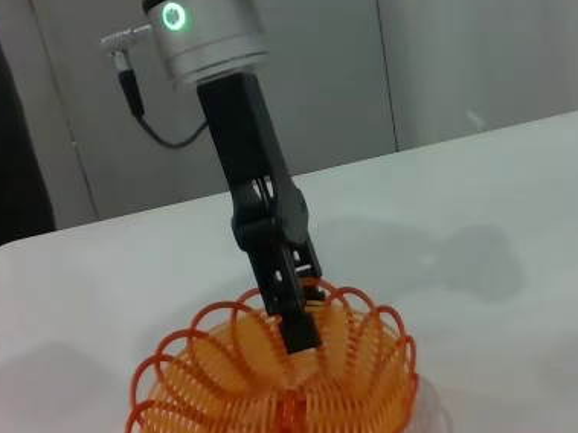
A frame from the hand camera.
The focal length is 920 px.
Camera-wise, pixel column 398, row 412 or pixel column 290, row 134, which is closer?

pixel column 398, row 412

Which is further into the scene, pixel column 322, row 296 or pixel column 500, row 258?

pixel column 500, row 258

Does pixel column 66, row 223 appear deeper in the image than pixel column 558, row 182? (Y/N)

Y.

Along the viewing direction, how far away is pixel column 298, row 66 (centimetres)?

187.9

